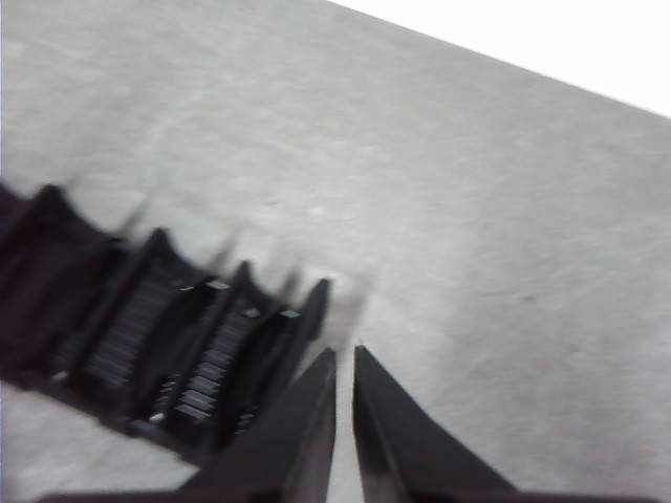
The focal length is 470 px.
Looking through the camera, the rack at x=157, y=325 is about 12.1 inches away.
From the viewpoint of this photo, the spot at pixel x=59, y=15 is 19.1 inches away.
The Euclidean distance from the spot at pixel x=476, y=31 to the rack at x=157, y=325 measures 17.8 inches.
